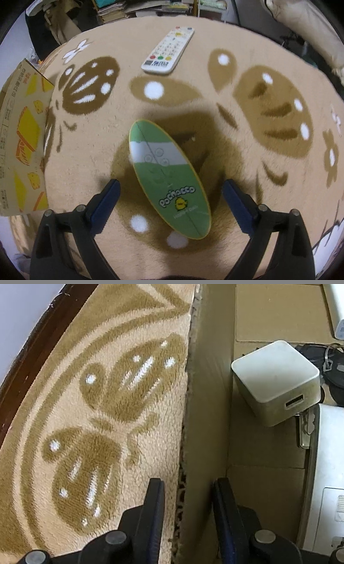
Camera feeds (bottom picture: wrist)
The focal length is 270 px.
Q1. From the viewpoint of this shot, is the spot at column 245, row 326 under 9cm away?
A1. no

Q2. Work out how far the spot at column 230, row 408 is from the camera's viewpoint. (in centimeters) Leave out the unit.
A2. 18.5

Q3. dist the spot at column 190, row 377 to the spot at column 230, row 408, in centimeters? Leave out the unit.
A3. 10.2

